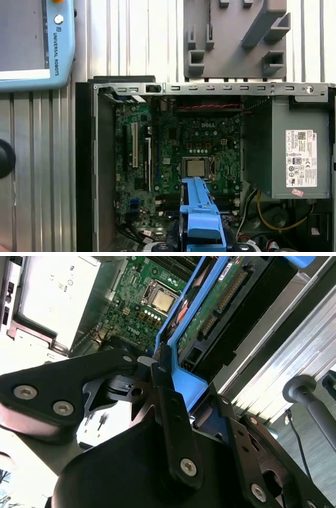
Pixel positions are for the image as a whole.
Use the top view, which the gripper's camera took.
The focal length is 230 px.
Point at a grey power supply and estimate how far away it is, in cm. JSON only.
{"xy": [289, 150], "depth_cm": 30.7}
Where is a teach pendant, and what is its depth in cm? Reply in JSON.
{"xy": [34, 46], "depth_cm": 42.8}
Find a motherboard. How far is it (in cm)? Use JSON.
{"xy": [191, 150], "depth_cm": 44.0}
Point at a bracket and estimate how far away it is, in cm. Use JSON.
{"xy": [199, 222], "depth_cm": 12.4}
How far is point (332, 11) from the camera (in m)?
0.47
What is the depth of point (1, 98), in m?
0.46
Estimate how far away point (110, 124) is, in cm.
40.7
